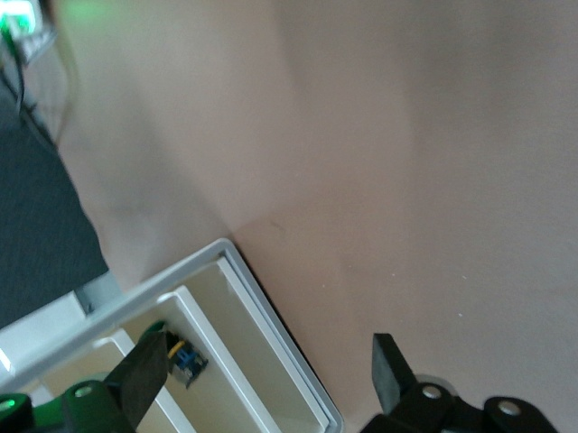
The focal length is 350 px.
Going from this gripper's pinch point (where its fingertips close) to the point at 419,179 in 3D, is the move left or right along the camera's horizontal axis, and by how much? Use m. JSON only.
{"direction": "right", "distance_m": 0.101}

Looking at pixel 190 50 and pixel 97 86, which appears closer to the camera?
pixel 190 50

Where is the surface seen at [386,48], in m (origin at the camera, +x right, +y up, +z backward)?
(0.061, 0.111, -0.224)

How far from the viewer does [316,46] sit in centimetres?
25.2

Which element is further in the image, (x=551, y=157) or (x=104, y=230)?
(x=104, y=230)

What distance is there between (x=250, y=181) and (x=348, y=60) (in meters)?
0.157

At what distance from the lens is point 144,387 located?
129 millimetres

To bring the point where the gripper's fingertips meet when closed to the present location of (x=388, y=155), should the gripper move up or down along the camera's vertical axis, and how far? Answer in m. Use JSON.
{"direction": "up", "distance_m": 0.109}

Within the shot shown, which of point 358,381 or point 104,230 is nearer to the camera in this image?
point 358,381

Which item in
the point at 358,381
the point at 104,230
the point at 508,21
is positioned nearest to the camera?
the point at 508,21

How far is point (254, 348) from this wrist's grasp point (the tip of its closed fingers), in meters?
0.268

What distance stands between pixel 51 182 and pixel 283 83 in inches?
23.85

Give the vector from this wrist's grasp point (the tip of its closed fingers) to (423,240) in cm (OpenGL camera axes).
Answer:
(11.0, 4.7, -10.2)

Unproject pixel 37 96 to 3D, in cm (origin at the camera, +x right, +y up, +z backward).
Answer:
(-42.8, 20.8, -58.4)

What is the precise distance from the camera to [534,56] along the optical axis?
0.597ft

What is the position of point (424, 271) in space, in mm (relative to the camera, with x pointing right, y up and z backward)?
(106, -41, -277)

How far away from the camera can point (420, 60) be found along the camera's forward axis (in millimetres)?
215

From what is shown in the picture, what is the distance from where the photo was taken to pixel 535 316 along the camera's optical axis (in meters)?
0.239

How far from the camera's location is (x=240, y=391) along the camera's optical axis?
0.365 m

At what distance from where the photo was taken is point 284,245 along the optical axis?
367 mm

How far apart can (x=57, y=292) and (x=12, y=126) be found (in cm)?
32.3

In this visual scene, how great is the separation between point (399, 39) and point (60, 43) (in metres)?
0.468

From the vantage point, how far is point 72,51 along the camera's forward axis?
45.6cm

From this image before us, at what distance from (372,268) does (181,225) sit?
279 mm

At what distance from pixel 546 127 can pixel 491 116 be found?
0.093ft

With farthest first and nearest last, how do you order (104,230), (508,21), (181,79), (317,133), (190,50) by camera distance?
1. (104,230)
2. (181,79)
3. (190,50)
4. (317,133)
5. (508,21)

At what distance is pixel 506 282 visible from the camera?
241 mm
